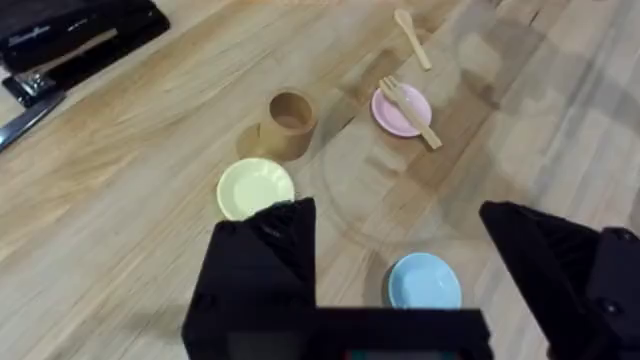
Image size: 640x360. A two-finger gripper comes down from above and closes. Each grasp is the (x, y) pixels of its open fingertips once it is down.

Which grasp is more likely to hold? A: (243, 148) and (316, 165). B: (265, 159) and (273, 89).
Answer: B

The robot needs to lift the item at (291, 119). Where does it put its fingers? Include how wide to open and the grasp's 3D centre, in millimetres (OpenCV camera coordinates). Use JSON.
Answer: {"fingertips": [[251, 117], [322, 134]], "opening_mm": 78, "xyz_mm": [-32, -63, 397]}

